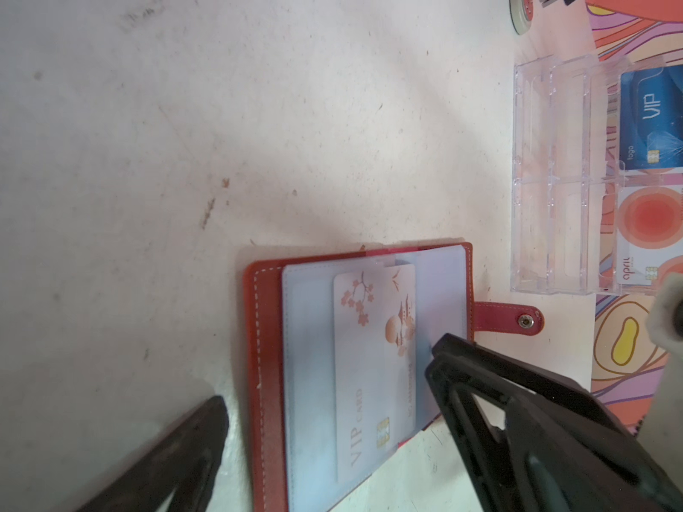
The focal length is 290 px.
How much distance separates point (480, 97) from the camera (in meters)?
0.21

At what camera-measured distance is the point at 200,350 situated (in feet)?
0.32

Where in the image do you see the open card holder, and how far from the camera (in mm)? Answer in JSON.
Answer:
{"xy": [270, 355], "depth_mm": 103}

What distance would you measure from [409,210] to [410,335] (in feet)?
0.21

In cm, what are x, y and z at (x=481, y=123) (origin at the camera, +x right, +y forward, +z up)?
(11.0, 21.2, 9.7)

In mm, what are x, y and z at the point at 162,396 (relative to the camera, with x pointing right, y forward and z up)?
(-53, 91, -39)

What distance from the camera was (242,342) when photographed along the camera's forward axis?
0.10 m

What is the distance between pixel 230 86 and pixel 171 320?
0.241 ft

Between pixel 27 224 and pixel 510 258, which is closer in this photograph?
pixel 27 224

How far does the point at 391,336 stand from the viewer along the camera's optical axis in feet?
0.46

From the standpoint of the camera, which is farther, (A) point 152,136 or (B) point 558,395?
(B) point 558,395

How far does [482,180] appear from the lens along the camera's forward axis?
216mm

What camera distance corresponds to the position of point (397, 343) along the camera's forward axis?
0.467 ft

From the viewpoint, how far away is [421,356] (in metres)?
0.16

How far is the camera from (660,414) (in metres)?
0.12

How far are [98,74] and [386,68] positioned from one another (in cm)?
11.7

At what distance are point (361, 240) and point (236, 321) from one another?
64 millimetres

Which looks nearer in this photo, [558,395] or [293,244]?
[293,244]
